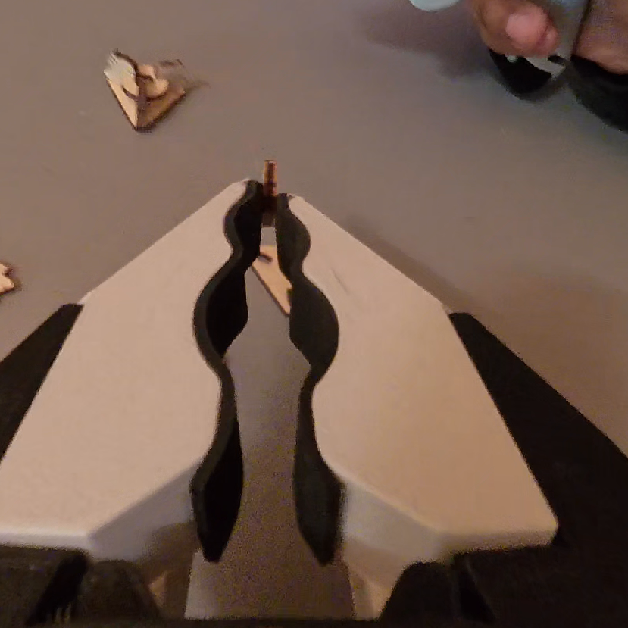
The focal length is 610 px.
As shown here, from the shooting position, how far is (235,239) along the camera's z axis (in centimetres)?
11.2

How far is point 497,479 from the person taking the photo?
0.242 ft

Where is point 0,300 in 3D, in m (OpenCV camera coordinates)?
(-0.097, -0.006, 0.182)

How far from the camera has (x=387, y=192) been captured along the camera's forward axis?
23.9 centimetres

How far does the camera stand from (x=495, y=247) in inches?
9.43

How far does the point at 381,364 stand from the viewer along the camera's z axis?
0.09 meters

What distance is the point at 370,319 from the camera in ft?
0.31

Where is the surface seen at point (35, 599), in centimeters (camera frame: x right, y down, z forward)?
(-2.7, 2.7, 6.0)

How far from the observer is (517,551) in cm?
6.8

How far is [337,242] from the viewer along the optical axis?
0.11 meters

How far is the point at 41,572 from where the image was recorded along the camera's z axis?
0.204 feet
